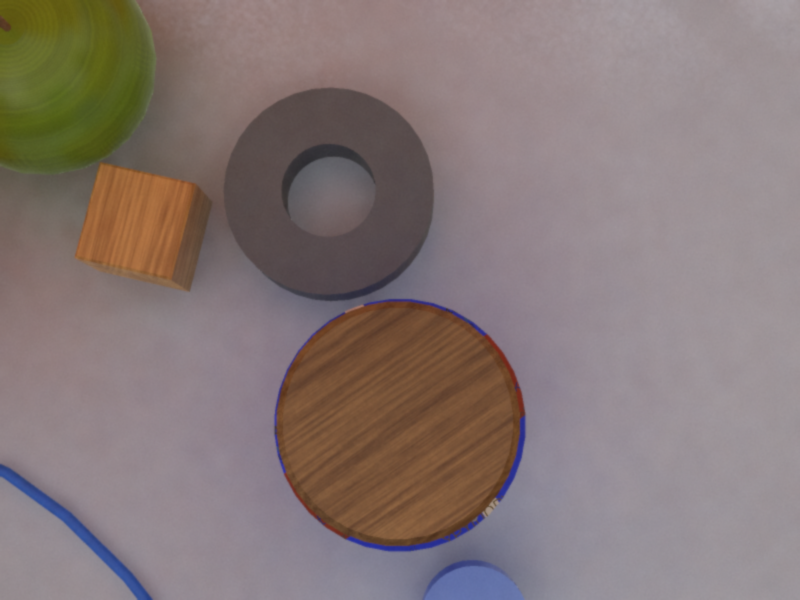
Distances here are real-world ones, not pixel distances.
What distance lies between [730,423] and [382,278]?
129 mm

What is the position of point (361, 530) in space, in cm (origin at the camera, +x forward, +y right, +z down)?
(32.6, -1.0, 6.0)

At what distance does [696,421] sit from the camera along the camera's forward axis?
42.9 cm

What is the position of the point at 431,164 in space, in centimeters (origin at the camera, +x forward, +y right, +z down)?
(44.2, 1.1, -4.8)

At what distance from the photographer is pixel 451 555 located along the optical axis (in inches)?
16.75

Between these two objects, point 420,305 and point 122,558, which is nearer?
point 420,305

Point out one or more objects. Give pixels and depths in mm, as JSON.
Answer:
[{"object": "jar", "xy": [400, 425], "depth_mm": 329}]

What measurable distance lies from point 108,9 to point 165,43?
5.7cm

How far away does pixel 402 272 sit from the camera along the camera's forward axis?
1.434 ft

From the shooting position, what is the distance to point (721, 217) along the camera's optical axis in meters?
0.437

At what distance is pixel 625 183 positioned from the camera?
1.441 ft

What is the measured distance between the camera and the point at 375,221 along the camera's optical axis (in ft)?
1.380

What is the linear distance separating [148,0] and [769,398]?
0.856ft

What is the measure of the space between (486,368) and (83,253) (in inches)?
5.97

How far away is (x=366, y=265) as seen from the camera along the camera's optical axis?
0.419 meters

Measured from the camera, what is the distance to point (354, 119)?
1.394ft

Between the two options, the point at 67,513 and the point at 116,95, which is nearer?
the point at 116,95

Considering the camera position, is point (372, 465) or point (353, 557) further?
point (353, 557)
